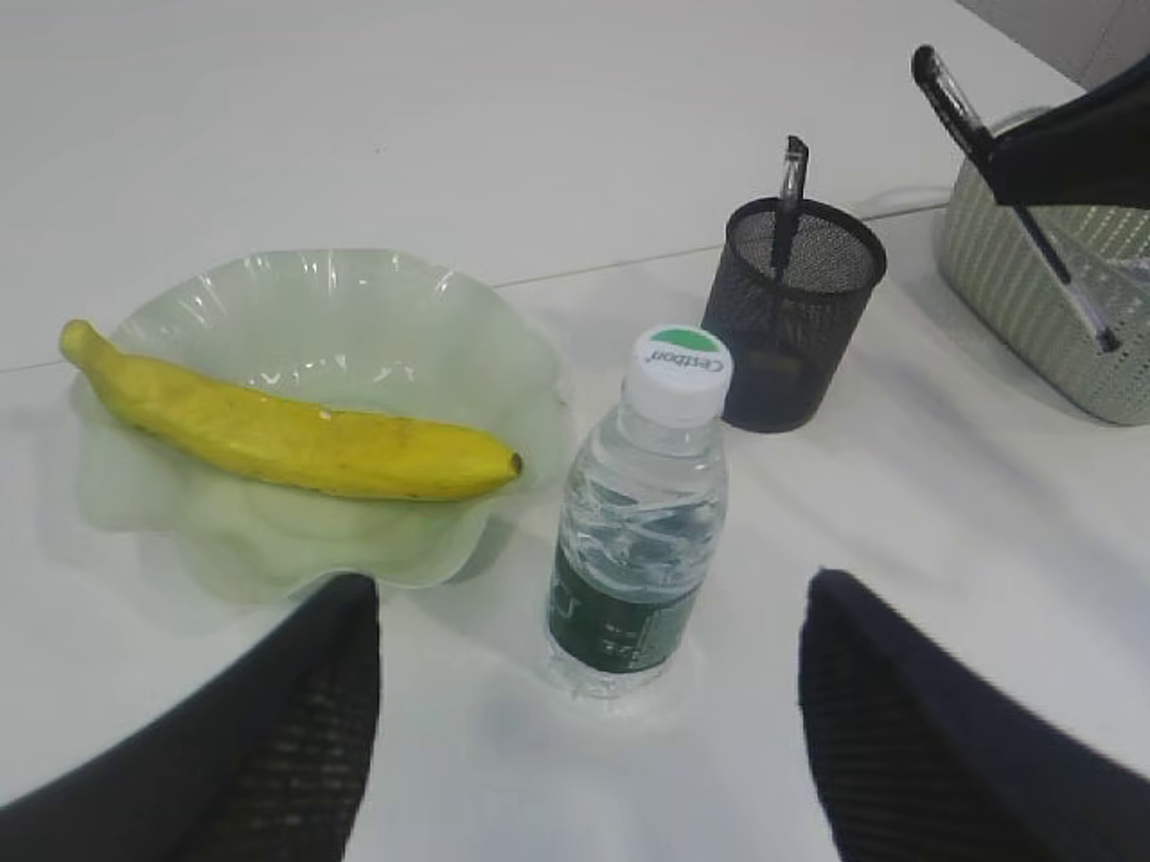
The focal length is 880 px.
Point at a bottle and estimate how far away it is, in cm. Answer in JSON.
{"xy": [642, 537], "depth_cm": 30.0}
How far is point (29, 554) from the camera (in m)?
0.396
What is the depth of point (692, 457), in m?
0.287
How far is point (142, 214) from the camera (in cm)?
57.4
